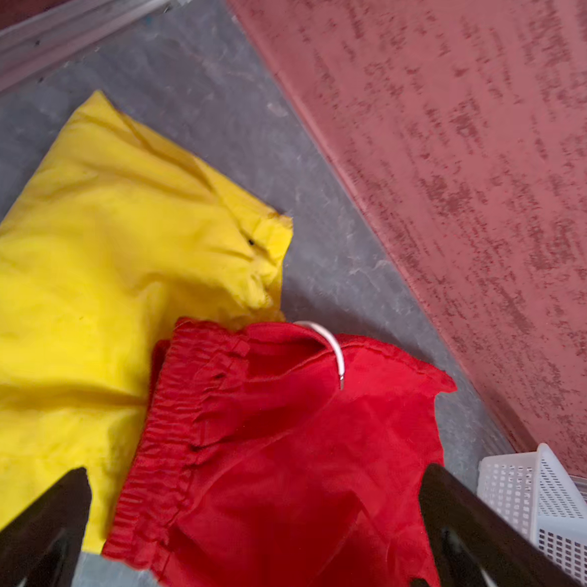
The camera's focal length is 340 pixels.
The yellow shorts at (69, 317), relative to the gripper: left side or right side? left
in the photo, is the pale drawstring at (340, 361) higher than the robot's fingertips yes
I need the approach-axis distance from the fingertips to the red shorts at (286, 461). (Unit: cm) 16.8 centimeters
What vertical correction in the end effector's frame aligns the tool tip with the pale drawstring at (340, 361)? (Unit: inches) down: 4.9 inches
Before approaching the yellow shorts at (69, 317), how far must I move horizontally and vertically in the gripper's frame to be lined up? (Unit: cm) left: 13.3 centimeters, down: 3.7 centimeters
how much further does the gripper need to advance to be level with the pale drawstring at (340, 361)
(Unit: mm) 213 millimeters
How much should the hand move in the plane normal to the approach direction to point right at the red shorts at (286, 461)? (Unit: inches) right: 1.4 inches, down: 8.1 inches
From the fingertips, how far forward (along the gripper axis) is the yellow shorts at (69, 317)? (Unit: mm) 151 millimeters
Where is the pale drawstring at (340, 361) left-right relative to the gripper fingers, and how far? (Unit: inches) right: 3.6 inches
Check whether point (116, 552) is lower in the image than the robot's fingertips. yes
